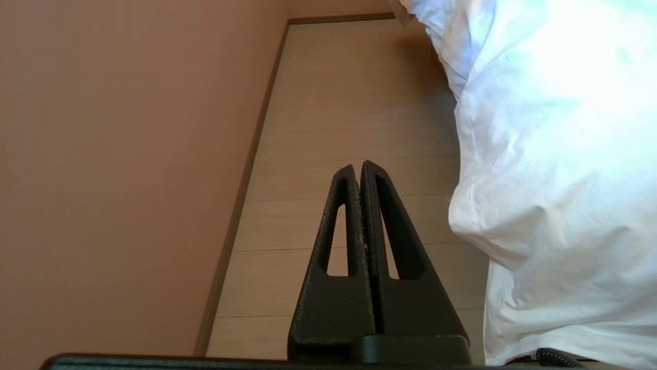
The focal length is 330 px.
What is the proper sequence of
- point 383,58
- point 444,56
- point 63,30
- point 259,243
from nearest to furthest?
point 63,30 → point 444,56 → point 259,243 → point 383,58

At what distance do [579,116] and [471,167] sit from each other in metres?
0.178

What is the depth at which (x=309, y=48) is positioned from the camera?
205.0 cm

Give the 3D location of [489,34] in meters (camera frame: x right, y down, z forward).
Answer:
(0.305, -0.296, 0.638)

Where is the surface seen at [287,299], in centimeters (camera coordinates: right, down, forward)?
(-10.7, 27.8, 85.4)

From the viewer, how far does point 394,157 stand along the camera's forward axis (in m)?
1.241

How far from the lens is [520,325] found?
1.639 feet

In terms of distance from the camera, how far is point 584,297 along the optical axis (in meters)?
0.421

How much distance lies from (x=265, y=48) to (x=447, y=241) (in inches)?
46.06

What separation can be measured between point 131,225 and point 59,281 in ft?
0.497

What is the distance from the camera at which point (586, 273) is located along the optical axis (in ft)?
1.356

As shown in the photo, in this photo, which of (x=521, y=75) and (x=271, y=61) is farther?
(x=271, y=61)

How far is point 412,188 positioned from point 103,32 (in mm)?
901

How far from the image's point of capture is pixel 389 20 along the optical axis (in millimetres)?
2295

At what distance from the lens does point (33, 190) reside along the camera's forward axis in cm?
37.5

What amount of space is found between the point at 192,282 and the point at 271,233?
0.303m

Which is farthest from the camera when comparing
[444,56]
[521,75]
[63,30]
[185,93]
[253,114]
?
[253,114]

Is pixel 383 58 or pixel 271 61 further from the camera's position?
pixel 383 58

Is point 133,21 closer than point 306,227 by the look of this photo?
Yes

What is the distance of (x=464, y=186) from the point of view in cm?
57.2

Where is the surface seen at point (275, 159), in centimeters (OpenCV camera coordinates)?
(-20.2, -11.6, 126.4)

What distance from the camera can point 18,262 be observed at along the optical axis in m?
0.355

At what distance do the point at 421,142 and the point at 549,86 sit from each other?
0.809 metres
